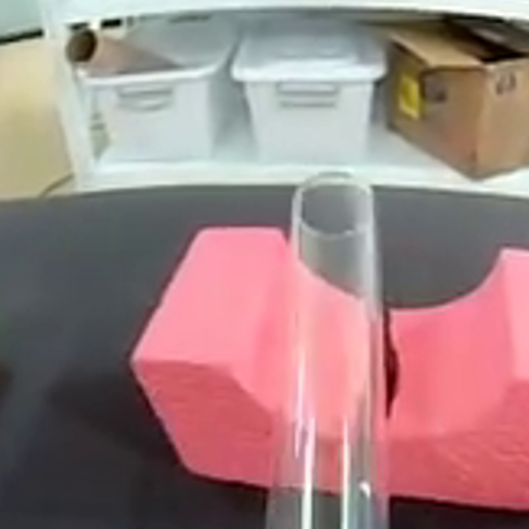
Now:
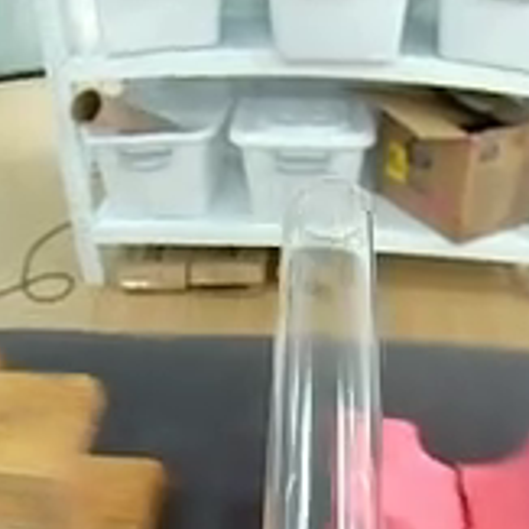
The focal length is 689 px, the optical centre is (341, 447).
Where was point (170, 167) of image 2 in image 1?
[171, 106]
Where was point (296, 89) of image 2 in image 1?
[303, 24]
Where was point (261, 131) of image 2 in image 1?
[265, 67]
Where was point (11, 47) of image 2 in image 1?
[20, 7]
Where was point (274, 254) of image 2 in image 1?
[280, 195]
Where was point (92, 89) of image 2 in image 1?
[87, 28]
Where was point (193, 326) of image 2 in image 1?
hidden
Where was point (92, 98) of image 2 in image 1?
[88, 38]
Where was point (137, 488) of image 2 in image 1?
out of view
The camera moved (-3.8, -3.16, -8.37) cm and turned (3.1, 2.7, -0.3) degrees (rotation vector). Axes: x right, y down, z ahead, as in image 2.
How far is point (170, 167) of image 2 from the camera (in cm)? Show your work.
In image 1: (171, 106)
Lens distortion: too large to triangulate
Depth by eye ≈ 140.0 cm
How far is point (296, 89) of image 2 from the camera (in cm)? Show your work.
In image 1: (303, 24)
Lens distortion: too large to triangulate
Depth by eye ≈ 150.2 cm
